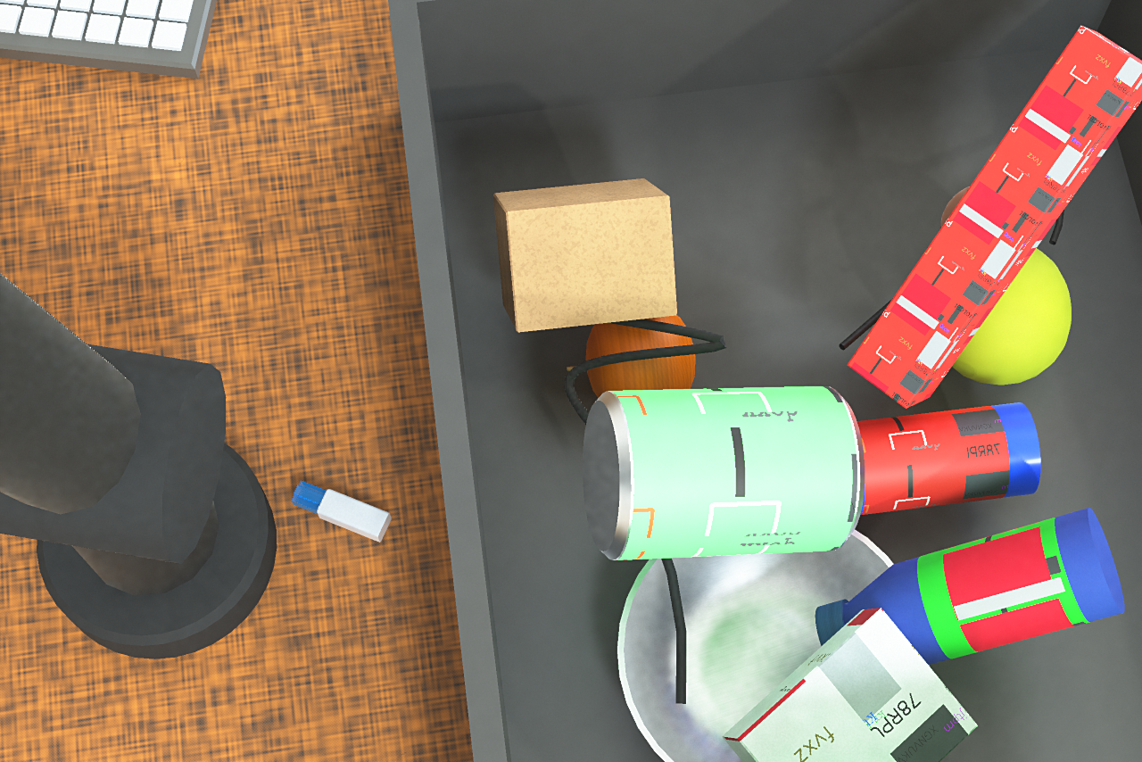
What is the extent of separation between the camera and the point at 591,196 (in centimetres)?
87.6

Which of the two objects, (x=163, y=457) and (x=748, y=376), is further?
(x=748, y=376)

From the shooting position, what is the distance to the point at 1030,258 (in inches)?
35.23

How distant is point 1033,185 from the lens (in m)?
0.801

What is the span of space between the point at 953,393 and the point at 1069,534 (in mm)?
163

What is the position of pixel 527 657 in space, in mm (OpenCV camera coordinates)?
(-21, 136, 891)

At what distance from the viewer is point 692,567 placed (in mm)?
888

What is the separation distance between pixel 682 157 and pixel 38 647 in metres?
0.425

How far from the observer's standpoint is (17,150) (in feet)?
3.295

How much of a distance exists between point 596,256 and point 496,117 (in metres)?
0.177

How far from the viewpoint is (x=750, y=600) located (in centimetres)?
89.7

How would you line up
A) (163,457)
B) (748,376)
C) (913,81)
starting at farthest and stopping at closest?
(913,81)
(748,376)
(163,457)

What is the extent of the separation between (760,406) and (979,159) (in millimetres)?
286

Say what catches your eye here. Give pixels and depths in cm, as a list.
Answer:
- box (856,704): 79.5 cm
- plug (343,510): 91.1 cm

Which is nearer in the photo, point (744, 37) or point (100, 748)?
point (100, 748)

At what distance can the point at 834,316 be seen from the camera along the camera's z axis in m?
0.959

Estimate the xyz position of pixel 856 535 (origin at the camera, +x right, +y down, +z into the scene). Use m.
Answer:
(0.138, 0.075, 0.874)

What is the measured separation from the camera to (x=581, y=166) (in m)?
0.994
